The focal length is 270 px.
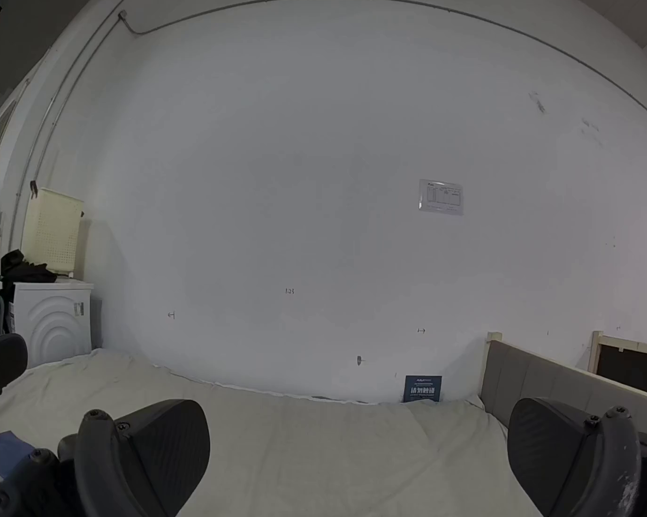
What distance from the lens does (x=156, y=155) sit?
138.5cm

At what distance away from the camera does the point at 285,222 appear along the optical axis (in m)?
1.242

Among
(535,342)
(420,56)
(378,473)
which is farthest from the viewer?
(420,56)

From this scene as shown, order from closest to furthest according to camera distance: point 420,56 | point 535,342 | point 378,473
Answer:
point 378,473, point 535,342, point 420,56

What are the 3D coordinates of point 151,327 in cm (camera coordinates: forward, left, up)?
(126.8, 96.9, -36.2)

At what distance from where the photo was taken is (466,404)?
3.072 ft

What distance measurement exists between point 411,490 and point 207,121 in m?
1.869

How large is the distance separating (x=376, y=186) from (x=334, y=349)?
0.780m

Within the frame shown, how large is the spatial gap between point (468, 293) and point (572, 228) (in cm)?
82.7

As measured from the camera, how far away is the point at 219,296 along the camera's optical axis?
4.062 feet

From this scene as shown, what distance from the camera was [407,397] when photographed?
1.087 m

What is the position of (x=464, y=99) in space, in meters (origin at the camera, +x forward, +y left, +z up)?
(1.220, -0.779, 0.941)

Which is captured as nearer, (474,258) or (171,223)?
(474,258)

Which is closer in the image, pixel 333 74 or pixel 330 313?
pixel 330 313

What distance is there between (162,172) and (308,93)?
0.950 metres

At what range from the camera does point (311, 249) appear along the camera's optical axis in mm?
1215

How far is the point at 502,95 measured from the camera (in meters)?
1.200

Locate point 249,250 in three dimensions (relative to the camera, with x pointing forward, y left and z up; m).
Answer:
(1.247, 0.354, 0.039)

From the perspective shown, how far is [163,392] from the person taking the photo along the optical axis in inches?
34.09

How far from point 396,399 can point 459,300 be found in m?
0.554

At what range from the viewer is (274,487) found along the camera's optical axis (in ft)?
1.555

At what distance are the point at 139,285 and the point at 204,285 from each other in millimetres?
467

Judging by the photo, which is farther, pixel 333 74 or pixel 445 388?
pixel 333 74
